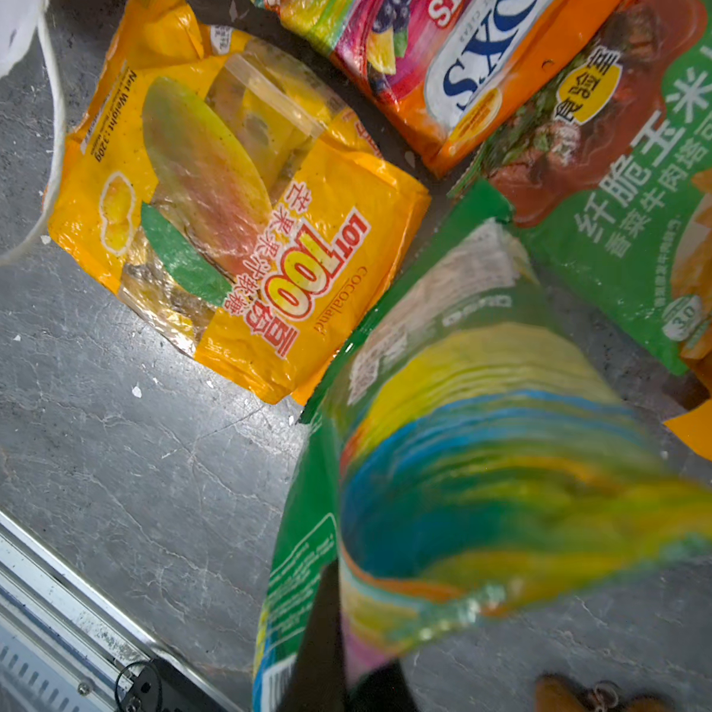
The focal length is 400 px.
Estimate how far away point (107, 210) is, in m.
0.193
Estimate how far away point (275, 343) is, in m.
0.210
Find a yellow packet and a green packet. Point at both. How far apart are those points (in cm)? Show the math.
Yellow packet: at (238, 211), depth ≈ 17.9 cm
Green packet: at (689, 154), depth ≈ 17.2 cm
Offset in the image plane ≈ 19.8 cm
Depth offset = 17.9 − 17.2 = 0.7 cm
Straight-line distance = √(offset in the image plane² + depth offset²) = √(19.8² + 0.7²) = 19.8 cm
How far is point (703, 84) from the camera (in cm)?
16.6
